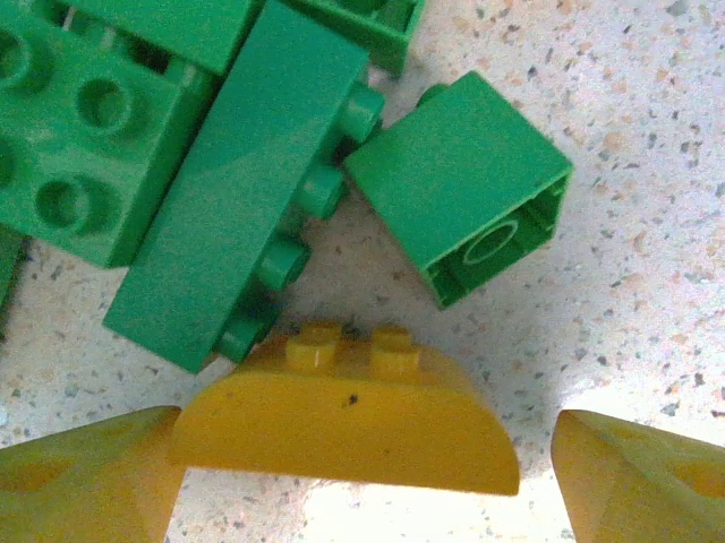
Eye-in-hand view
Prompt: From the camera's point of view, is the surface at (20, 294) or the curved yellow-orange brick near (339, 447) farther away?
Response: That would be the surface at (20, 294).

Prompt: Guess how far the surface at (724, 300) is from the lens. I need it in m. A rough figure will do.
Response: It's about 0.11 m away.

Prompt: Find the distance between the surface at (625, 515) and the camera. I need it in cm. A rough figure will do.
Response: About 7 cm.

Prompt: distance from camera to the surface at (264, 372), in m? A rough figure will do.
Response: 0.08 m.

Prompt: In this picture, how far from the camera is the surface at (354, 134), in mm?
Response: It's about 79 mm away.

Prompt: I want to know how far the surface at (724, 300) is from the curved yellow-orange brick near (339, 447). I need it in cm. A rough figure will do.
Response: I'd say 10 cm.

